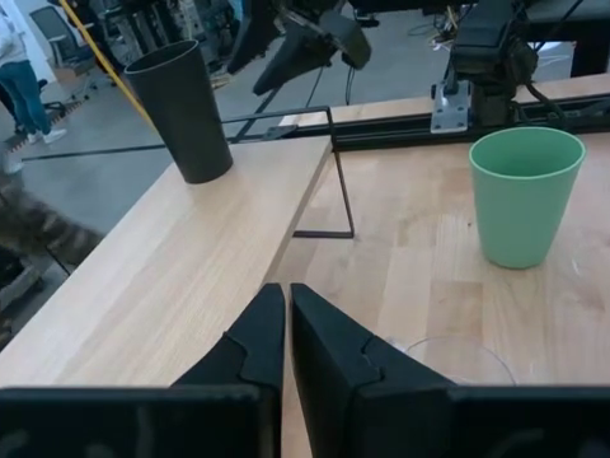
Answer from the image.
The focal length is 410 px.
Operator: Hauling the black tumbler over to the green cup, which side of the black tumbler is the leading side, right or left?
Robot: right
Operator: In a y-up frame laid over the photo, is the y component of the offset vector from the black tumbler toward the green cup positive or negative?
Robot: negative
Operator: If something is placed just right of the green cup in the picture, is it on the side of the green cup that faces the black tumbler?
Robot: no
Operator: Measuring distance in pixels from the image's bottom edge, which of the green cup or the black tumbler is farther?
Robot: the black tumbler
